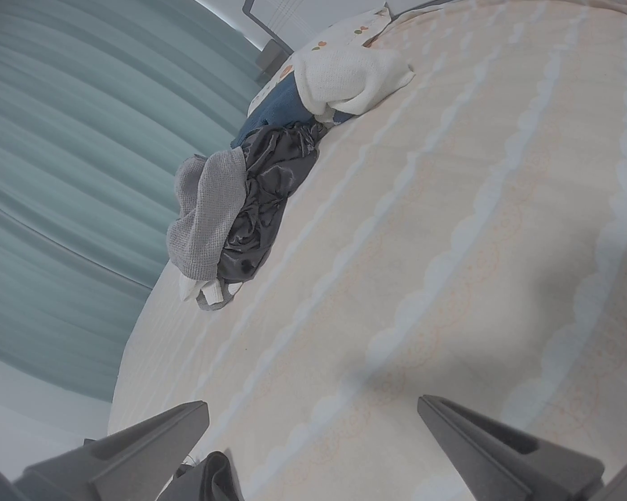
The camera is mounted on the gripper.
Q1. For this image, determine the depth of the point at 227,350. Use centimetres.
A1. approximately 24 centimeters

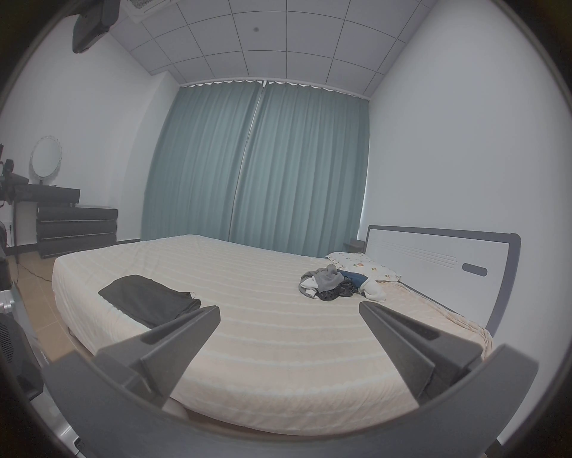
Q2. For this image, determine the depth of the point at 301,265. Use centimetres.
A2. approximately 124 centimeters

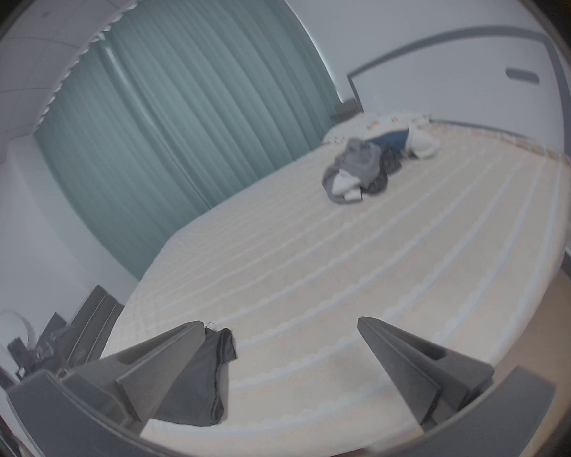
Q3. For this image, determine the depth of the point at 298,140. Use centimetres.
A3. approximately 157 centimeters

